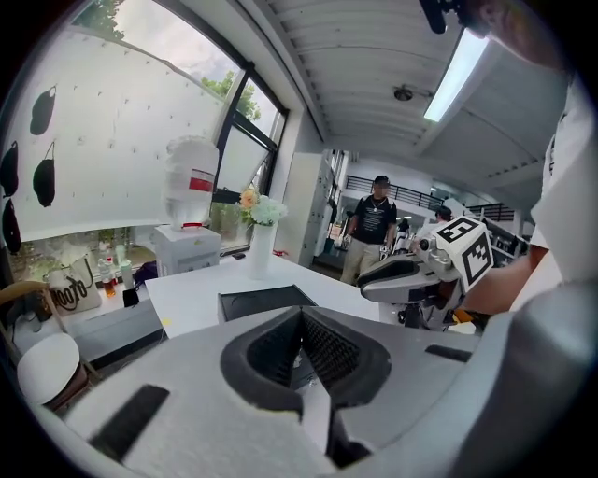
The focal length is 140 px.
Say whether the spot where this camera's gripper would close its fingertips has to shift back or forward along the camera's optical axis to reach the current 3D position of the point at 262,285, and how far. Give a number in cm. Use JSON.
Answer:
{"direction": "forward", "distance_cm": 44.9}

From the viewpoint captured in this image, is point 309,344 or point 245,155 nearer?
point 309,344

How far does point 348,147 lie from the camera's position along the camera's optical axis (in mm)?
2691

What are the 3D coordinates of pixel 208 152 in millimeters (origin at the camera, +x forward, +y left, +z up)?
(603, 474, 445)

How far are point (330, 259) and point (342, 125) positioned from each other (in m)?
2.835

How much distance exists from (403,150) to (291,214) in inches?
105.56

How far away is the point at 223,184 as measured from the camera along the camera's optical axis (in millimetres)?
1513

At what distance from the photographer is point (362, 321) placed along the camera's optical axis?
0.074m

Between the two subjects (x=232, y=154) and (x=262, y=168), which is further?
(x=262, y=168)

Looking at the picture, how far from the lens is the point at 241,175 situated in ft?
5.601

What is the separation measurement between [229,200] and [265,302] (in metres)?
1.547

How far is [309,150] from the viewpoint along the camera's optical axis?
7.700 ft

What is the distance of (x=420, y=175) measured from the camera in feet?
13.207

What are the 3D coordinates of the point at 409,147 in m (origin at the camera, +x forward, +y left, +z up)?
(2.143, -2.257, 1.842)

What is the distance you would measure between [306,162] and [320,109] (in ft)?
4.323

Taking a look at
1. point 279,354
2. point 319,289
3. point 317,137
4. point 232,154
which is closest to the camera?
point 279,354

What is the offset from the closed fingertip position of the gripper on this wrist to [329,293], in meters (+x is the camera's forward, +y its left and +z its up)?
(0.499, -0.130, -0.205)

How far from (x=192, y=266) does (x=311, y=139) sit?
2674mm

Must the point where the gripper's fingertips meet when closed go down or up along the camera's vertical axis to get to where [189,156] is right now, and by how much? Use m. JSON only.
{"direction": "up", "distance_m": 0.441}

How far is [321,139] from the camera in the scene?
9.004 ft

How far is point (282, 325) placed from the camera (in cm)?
7.8

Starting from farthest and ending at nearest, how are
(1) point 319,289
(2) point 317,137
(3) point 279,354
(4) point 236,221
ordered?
(2) point 317,137, (4) point 236,221, (1) point 319,289, (3) point 279,354

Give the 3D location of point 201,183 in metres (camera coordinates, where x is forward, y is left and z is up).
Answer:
(0.607, 0.495, 0.273)

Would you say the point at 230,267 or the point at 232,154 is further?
the point at 232,154

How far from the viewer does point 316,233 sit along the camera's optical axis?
239.3 centimetres

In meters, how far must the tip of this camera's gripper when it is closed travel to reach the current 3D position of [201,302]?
0.429

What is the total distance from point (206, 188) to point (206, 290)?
0.525 metres
